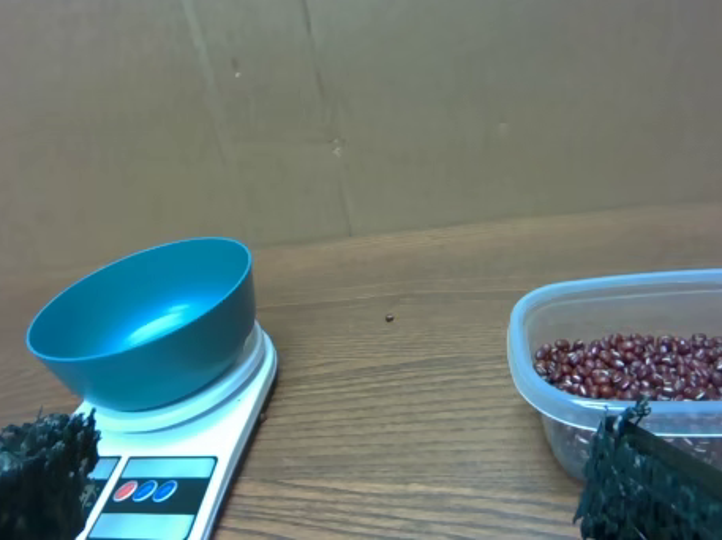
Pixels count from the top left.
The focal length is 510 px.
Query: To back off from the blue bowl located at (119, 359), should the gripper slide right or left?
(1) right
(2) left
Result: 1
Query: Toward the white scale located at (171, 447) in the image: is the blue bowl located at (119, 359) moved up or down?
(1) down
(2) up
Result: 1
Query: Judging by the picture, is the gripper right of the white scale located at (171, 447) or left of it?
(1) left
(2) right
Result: 2
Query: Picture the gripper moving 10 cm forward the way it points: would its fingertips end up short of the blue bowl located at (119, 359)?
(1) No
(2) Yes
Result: 2
